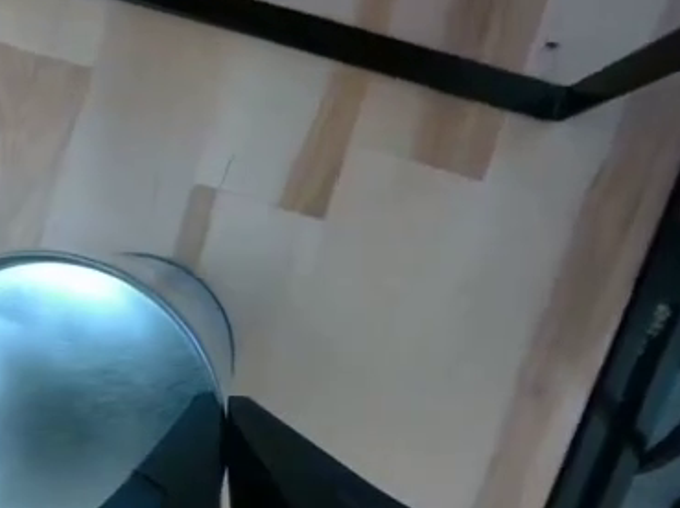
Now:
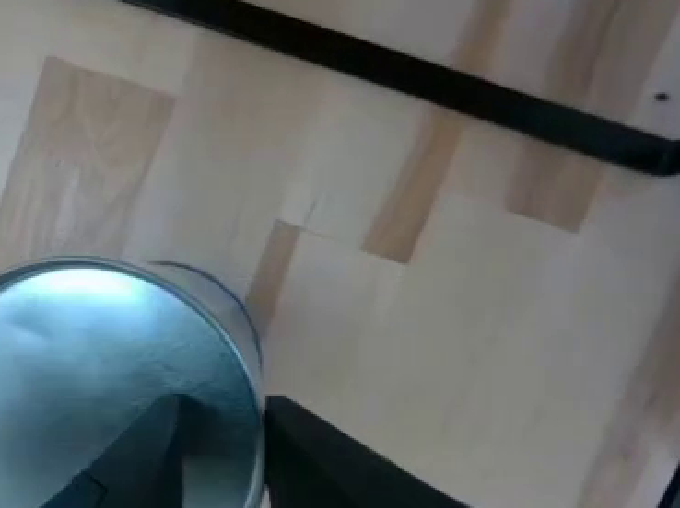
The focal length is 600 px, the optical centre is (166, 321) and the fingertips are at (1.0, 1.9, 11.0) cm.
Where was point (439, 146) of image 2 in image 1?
[346, 103]
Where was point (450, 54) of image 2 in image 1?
[353, 12]
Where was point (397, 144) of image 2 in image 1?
[306, 103]
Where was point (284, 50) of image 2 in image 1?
[193, 16]
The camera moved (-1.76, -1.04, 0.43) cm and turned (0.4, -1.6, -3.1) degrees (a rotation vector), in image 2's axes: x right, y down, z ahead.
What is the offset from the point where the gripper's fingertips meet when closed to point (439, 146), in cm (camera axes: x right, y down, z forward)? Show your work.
Same point in image 1: (346, 103)
Lens distortion: small
With the camera's turn undone = (346, 103) rotated by (-0.4, 1.6, 3.1) degrees = (375, 116)
Parallax in x = 375 − 439 = -64 px
Pixels from centre = 375 − 166 = 209 px
Depth = (focal length × move right − pixels from centre × move ahead) / parallax = (600 × (-1.76) − 209 × 0.43) / (-64) = (-1056 − 89.87) / (-64) = -1145.87 / (-64) = 17.9 cm
Right of the camera = (x − centre x) × depth / focal length = (439 − 166) × 17.9 / 600 = 8.1 cm
Down from the camera = (y − centre y) × depth / focal length = (146 − 321) × 17.9 / 600 = -5.2 cm
From the fingertips = (right, down, depth) − fingertips = (8.1, -5.2, 17.9) − (1.0, 1.9, 11.0) = (7.1, -7.1, 6.9) cm
Would closing now pinch that exact spot? no
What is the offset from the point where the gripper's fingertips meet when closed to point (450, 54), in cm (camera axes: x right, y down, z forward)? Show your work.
Same point in image 1: (353, 12)
Lens distortion: small
With the camera's turn undone = (353, 12) rotated by (-0.4, 1.6, 3.1) degrees = (387, 25)
Parallax in x = 387 − 450 = -63 px
Pixels from centre = 387 − 166 = 221 px
Depth = (focal length × move right − pixels from centre × move ahead) / parallax = (600 × (-1.76) − 221 × 0.43) / (-63) = (-1056 − 95.03) / (-63) = -1151.03 / (-63) = 18.3 cm
Right of the camera = (x − centre x) × depth / focal length = (450 − 166) × 18.3 / 600 = 8.7 cm
Down from the camera = (y − centre y) × depth / focal length = (54 − 321) × 18.3 / 600 = -8.1 cm
From the fingertips = (right, down, depth) − fingertips = (8.7, -8.1, 18.3) − (1.0, 1.9, 11.0) = (7.7, -10.0, 7.3) cm
Would closing now pinch that exact spot? no
